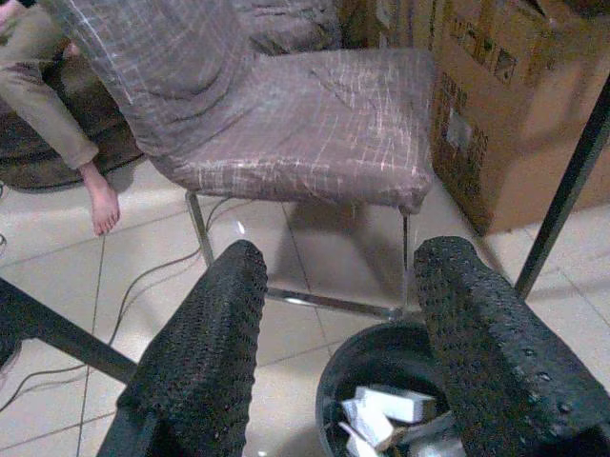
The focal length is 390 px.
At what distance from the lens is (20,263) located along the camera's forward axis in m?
1.11

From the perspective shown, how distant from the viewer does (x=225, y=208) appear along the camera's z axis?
112.9 centimetres

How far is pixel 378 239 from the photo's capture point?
985 millimetres

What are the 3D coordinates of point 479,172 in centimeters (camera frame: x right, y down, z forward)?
(37.7, -12.1, 85.7)

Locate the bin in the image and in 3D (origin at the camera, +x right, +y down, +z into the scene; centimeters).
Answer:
(381, 381), at (12.5, 26.5, 67.1)

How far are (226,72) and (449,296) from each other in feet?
2.51

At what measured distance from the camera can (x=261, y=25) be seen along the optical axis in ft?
3.06

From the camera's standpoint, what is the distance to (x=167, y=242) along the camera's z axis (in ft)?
3.52

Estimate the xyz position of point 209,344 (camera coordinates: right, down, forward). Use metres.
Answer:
(-0.016, 0.019, 0.064)

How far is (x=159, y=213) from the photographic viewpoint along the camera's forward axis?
114.3cm

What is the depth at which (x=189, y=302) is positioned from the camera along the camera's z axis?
7.4cm

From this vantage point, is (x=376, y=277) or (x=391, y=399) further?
(x=376, y=277)

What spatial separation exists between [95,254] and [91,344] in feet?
2.30

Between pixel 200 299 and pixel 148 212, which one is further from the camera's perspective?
pixel 148 212

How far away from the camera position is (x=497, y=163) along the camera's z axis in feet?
2.56

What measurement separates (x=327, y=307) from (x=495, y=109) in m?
0.54

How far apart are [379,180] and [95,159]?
104.5 centimetres

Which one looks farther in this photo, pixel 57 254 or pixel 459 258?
pixel 57 254
